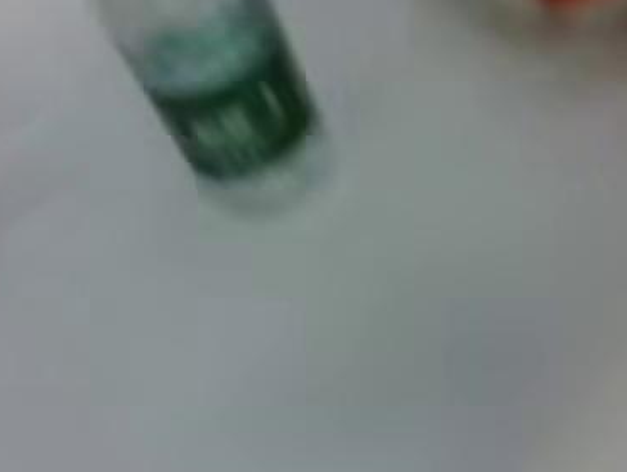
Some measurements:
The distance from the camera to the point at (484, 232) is 412 mm.
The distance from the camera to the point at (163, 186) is 496 mm.
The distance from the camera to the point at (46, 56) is 610 mm.
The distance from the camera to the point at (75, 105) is 566 mm.
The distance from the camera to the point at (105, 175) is 516 mm.
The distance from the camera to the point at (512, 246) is 402 mm.
